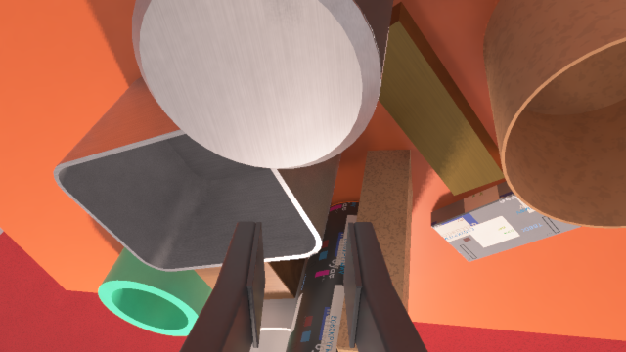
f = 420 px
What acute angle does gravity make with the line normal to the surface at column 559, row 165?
About 90°
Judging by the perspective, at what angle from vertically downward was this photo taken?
About 46°
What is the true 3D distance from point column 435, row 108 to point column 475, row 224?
About 10.4 centimetres
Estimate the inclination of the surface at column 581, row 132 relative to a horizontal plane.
About 89°
